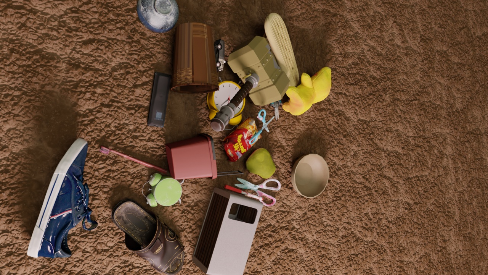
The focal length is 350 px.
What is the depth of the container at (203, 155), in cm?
97.7
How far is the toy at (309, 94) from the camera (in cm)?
115.4
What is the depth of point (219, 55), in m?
1.020
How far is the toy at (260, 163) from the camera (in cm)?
112.4
